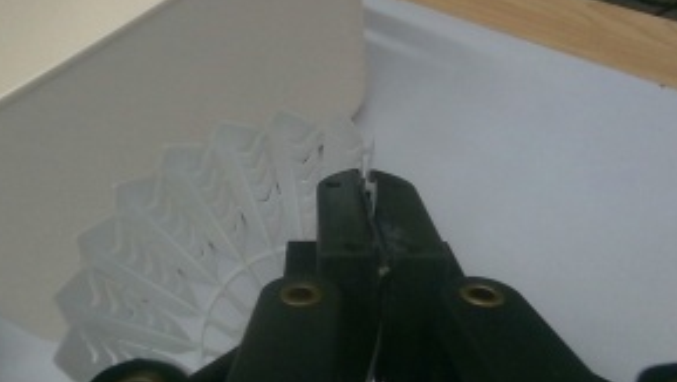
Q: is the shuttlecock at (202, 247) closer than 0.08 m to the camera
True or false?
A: false
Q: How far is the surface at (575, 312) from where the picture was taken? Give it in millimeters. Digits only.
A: 244
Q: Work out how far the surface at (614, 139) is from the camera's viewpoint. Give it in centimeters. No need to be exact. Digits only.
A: 30
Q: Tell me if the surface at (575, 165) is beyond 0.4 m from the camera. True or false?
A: false
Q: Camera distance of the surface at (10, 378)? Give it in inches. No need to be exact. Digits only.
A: 10
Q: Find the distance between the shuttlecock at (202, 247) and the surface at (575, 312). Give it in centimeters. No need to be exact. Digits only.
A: 18
